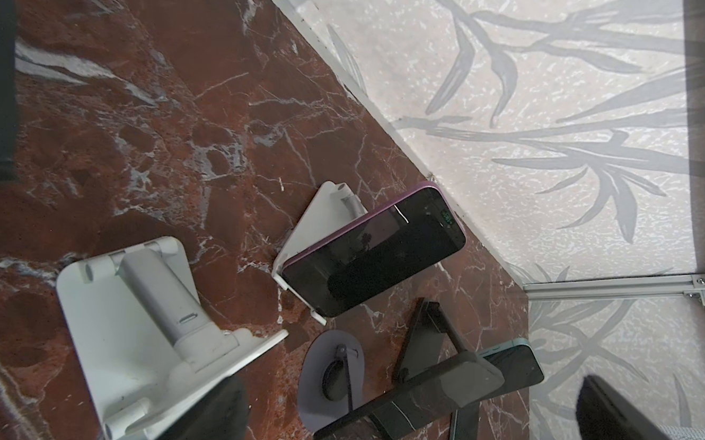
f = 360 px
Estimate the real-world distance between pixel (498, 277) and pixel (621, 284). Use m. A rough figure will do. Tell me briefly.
The real-world distance between pixel (498, 277) and pixel (621, 284) is approximately 0.31 m.
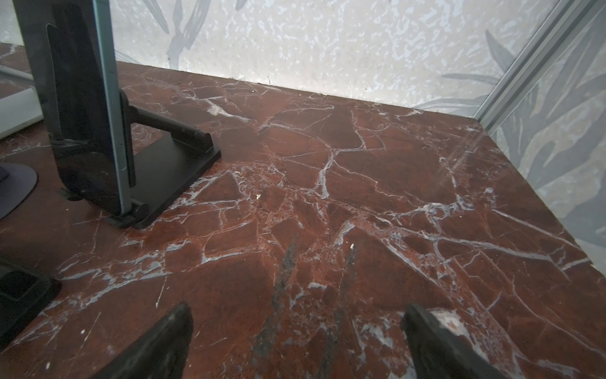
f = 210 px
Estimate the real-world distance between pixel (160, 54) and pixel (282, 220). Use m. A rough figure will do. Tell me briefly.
The real-world distance between pixel (160, 54) and pixel (282, 220) is approximately 0.42 m.
